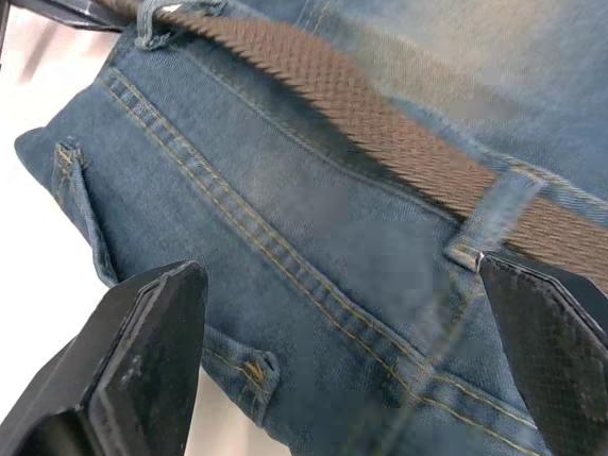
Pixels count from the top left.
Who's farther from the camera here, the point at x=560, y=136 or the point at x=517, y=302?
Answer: The point at x=560, y=136.
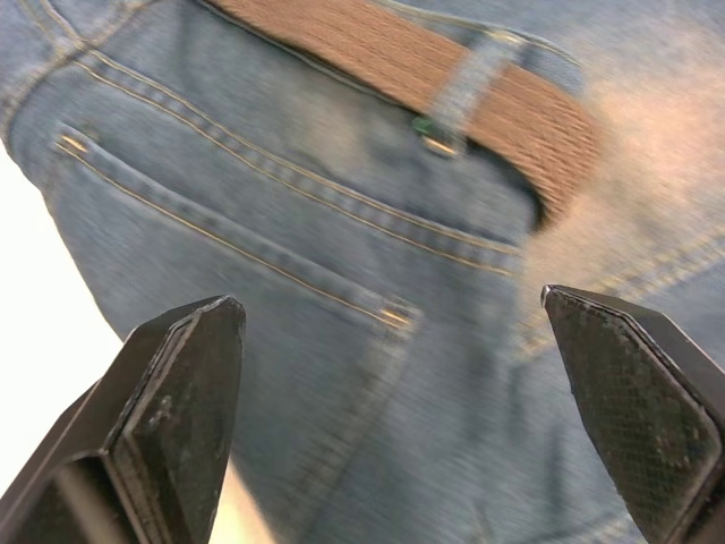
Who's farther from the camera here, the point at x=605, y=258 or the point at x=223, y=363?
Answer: The point at x=605, y=258.
